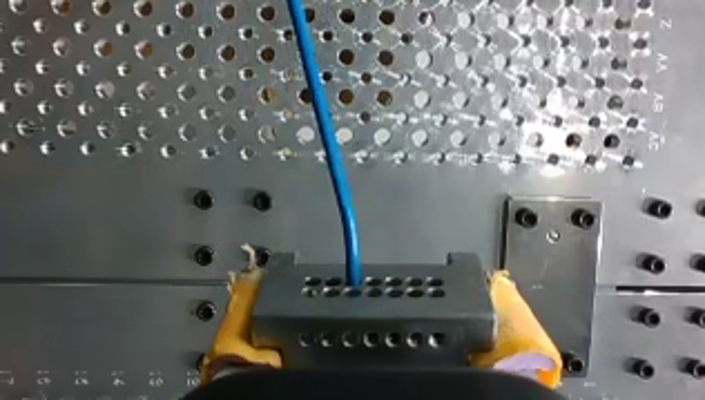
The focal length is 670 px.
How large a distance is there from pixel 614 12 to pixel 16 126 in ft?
1.006

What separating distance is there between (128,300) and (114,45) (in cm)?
13.2

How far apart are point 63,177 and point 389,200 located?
6.60 inches

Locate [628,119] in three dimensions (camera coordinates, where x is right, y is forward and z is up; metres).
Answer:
(0.144, 0.350, 0.042)

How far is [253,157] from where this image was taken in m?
0.348

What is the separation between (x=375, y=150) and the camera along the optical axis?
1.143 feet

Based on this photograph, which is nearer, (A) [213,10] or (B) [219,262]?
(A) [213,10]

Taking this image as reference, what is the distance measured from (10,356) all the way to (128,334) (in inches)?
2.51

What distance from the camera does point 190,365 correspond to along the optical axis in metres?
0.366

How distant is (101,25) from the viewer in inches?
13.17

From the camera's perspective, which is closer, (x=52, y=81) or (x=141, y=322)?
(x=52, y=81)

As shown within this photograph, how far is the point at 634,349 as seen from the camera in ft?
1.218

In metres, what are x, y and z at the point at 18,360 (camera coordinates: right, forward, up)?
(-0.178, 0.363, -0.086)

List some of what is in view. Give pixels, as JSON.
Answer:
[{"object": "blue cable", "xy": [324, 112]}, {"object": "grey connector block", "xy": [371, 307]}]

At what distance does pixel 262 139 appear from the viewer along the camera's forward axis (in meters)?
0.347

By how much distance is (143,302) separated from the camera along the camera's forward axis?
0.360 m

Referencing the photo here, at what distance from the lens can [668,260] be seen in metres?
0.363
